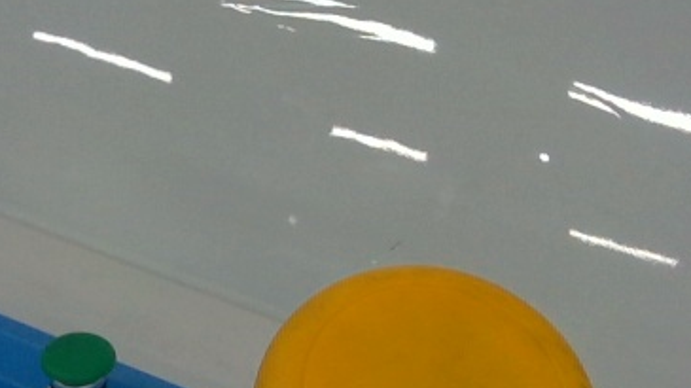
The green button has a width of 4cm.
